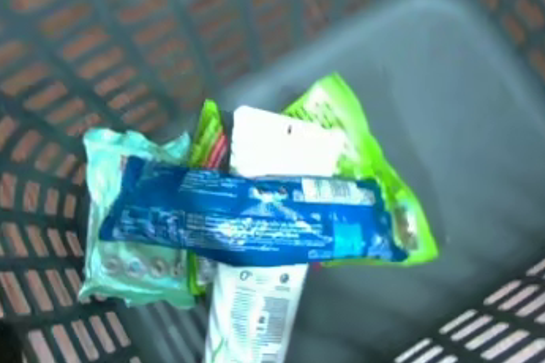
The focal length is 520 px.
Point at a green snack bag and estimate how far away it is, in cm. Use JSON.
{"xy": [329, 106], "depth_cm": 35.3}
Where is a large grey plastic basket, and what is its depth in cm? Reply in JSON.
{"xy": [542, 19], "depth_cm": 36.1}
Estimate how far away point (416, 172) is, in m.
0.391
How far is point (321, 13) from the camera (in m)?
0.377
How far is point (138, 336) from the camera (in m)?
0.361
